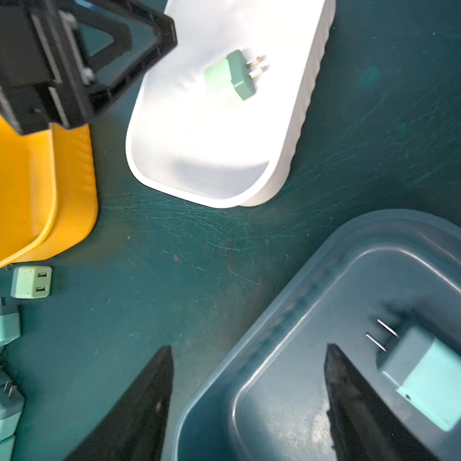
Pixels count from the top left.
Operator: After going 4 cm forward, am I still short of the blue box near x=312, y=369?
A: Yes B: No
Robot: A
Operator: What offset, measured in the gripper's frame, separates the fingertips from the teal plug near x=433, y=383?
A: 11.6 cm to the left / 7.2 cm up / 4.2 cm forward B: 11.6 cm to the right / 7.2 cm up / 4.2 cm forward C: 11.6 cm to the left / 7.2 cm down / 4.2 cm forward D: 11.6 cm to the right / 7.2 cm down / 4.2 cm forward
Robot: D
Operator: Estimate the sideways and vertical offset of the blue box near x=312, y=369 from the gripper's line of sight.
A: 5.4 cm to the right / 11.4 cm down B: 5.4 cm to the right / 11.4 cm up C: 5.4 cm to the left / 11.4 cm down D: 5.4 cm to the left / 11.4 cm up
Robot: A
